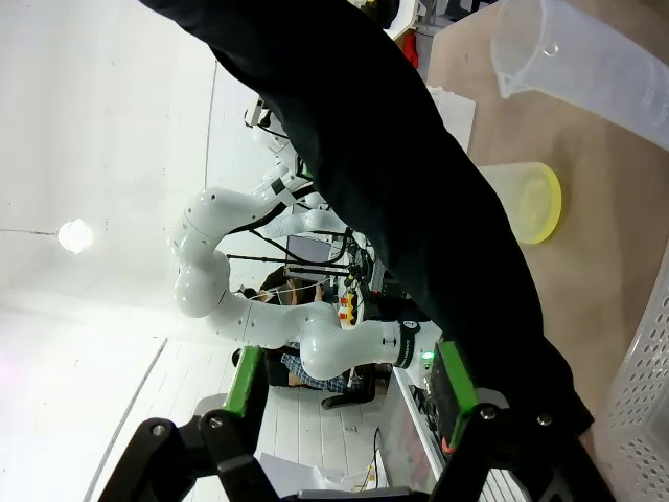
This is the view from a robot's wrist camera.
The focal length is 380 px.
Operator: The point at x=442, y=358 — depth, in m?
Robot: Around 0.13 meters.
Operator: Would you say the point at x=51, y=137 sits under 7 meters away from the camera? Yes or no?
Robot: Yes.
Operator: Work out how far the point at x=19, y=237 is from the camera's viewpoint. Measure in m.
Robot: Around 3.59 meters.
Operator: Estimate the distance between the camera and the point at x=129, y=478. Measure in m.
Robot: Around 0.07 meters.
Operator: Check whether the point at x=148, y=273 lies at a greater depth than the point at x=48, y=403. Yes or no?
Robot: Yes.
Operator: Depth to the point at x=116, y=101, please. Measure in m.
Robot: Around 3.49 meters.
